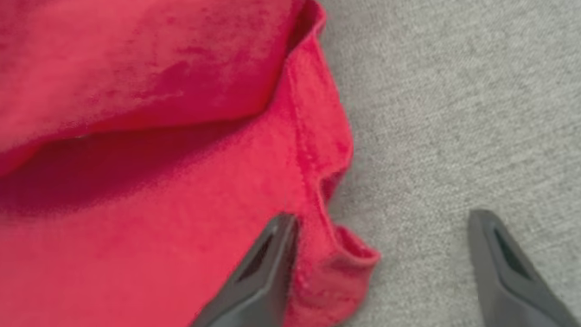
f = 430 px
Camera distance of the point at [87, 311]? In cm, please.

11.6cm

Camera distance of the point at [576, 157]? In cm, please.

8.8cm

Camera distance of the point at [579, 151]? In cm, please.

8.9cm

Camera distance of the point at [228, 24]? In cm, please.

11.8cm

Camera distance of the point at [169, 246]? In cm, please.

11.8cm

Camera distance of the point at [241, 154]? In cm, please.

12.7cm

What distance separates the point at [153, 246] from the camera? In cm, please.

12.1cm

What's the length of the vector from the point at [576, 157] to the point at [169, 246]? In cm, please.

10.4cm

